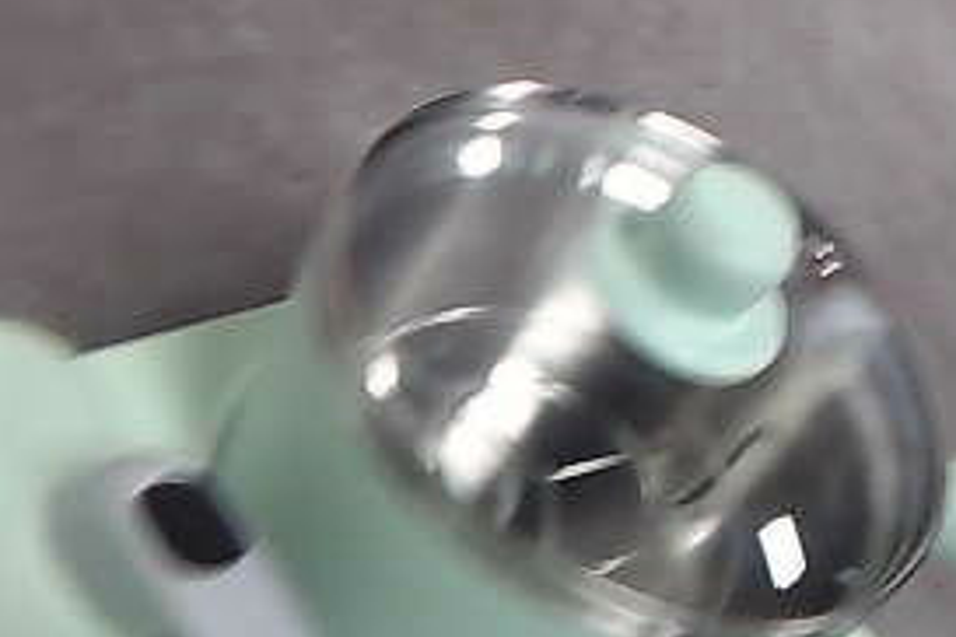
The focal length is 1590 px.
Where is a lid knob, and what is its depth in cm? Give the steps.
Position in the image: (688, 274)
Edge pixels: (620, 335), (801, 227)
Size in pixels = √((801 - 620)² + (335 - 227)²) = 211 px
Physical size ≈ 4.5 cm
Depth = focal length · physical size / size in pixels = 1590 · 4.5 / 211 = 33.9 cm
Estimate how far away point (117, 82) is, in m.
0.553
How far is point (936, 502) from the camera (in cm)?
36.6
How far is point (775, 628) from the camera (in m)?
0.323
